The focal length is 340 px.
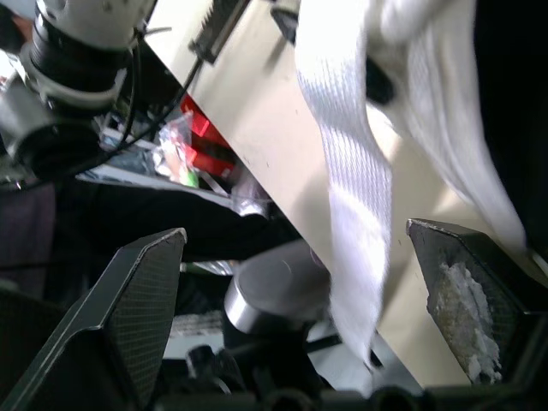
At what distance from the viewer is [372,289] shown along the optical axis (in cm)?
11.2

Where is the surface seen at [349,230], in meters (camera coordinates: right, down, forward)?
(0.025, 0.008, 0.112)

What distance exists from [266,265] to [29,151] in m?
0.223

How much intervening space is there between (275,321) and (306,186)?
19.8 centimetres

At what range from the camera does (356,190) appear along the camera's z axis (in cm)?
10.0

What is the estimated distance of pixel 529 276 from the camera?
0.063m

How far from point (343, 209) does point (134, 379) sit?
0.075 meters

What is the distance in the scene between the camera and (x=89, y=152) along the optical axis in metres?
0.258

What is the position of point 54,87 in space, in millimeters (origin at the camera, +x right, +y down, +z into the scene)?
(-143, -77, 216)

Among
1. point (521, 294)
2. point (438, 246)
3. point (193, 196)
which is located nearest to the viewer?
point (521, 294)

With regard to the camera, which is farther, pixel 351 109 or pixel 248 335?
pixel 248 335

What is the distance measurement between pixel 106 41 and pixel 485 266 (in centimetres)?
23.3

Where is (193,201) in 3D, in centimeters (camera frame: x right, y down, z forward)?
(-20.6, -1.2, 85.9)

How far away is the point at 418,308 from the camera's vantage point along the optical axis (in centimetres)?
10.2

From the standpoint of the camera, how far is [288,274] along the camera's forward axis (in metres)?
0.337

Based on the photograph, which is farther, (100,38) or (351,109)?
(100,38)

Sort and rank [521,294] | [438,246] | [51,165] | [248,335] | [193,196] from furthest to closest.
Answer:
[193,196] > [248,335] > [51,165] > [438,246] > [521,294]

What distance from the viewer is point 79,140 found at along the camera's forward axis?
24.4cm

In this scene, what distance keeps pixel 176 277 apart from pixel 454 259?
2.92 inches

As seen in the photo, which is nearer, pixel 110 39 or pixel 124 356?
pixel 124 356

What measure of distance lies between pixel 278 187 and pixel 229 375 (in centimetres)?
16.5

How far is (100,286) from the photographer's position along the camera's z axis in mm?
67

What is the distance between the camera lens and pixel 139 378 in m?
0.068
